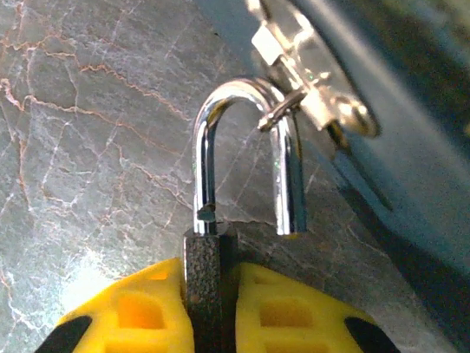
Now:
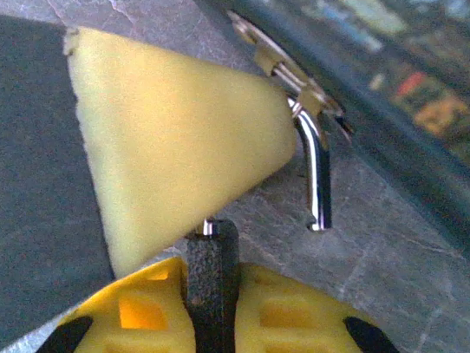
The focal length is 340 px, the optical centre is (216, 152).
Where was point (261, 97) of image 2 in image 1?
moved
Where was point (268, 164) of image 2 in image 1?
moved
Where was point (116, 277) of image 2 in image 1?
moved
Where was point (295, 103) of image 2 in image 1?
moved
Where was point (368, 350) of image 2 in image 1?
on the gripper
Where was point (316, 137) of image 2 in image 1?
moved
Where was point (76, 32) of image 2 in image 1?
moved
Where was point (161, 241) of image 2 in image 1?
moved
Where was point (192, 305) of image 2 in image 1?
on the gripper
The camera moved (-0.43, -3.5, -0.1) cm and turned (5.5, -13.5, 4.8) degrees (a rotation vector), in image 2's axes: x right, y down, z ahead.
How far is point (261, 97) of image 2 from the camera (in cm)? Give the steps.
Same point in image 1: it moved, so can't triangulate
Estimated depth ≈ 6.3 cm
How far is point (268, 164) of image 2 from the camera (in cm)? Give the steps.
Same point in image 1: it moved, so can't triangulate
Estimated depth ≈ 6.2 cm
